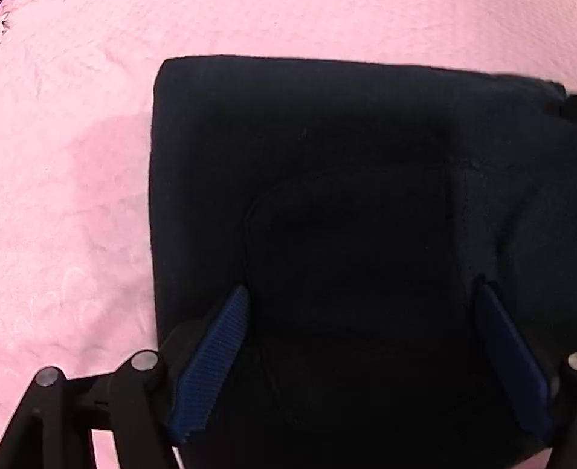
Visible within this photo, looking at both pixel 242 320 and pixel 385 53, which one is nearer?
pixel 242 320

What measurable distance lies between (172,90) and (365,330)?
112 mm

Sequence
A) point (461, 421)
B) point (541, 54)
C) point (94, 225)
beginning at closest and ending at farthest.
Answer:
point (461, 421) < point (94, 225) < point (541, 54)

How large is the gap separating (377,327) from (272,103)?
0.276 feet

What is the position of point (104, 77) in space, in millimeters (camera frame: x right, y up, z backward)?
(-120, 92, -198)

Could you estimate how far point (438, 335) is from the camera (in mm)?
106

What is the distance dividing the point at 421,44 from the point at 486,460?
0.722 feet

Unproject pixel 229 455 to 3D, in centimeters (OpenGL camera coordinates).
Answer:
(-2.2, -7.0, -10.3)

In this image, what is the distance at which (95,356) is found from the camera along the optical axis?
0.499 feet

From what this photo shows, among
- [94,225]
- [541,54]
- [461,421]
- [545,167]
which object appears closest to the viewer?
[461,421]

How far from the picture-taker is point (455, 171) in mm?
120

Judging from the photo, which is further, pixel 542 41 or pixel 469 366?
pixel 542 41

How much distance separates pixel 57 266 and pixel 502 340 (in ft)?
0.634

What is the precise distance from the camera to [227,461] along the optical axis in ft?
0.336

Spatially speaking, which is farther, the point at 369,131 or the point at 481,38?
the point at 481,38

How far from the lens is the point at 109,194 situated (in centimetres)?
17.5

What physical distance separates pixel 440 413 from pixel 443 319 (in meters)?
0.031

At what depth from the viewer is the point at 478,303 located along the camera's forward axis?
0.102m

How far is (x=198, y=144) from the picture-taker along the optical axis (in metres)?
0.128

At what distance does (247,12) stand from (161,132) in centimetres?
12.9

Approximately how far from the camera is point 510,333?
0.255ft

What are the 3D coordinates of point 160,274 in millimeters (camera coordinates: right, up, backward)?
(-46, -15, -126)

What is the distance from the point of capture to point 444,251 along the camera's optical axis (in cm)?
11.3
